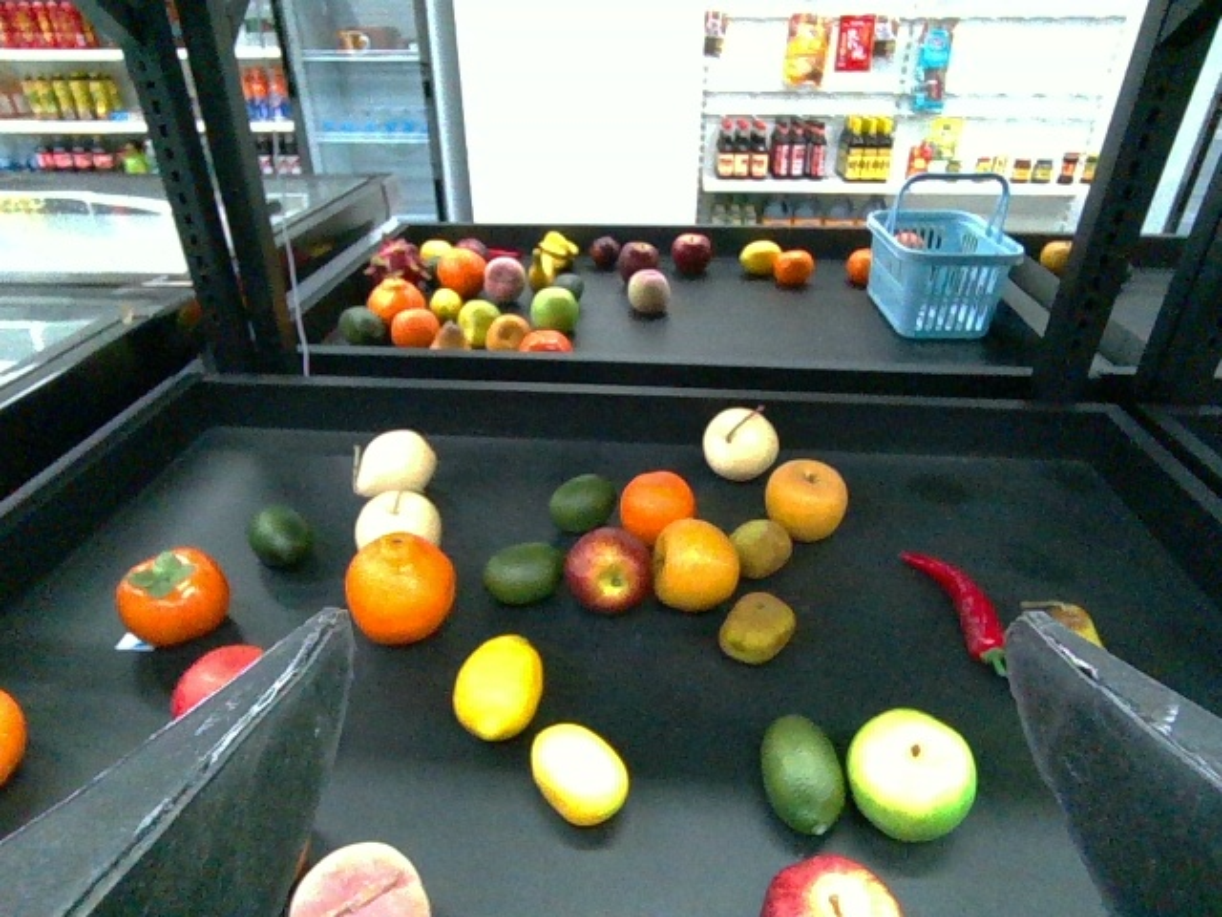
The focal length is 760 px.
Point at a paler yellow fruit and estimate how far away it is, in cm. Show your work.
Pixel: (577, 774)
Opposite edges: (538, 733), (618, 813)
Size in pixels = sqrt((618 - 538)**2 + (813 - 733)**2) = 113 px
Physical size ~ 7.9 cm
Depth = focal length * physical size / size in pixels = 760 * 7.9 / 113 = 53.1 cm
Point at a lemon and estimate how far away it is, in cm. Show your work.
Pixel: (499, 684)
Opposite edges: (463, 726), (537, 652)
Size in pixels = sqrt((537 - 463)**2 + (726 - 652)**2) = 105 px
Physical size ~ 8.0 cm
Depth = focal length * physical size / size in pixels = 760 * 8.0 / 105 = 57.9 cm
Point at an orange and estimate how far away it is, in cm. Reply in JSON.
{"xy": [398, 587], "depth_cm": 65.1}
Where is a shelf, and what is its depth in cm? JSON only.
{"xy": [1146, 537], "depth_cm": 81.6}
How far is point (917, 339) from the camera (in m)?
1.369
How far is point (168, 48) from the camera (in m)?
0.821
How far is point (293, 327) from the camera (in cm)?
117.5
